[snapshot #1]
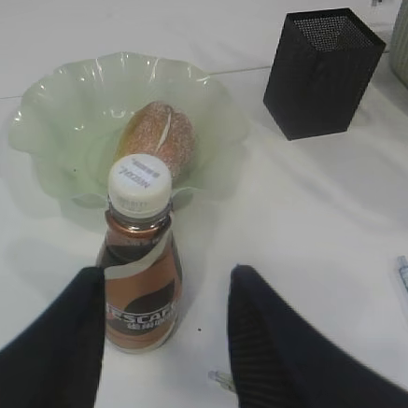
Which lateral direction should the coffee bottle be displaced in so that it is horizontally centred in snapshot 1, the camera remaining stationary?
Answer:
right
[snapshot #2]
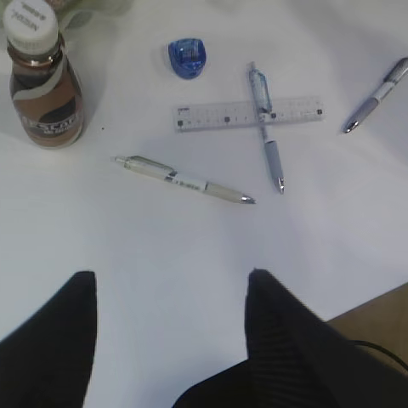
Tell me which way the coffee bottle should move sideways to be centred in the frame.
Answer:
right
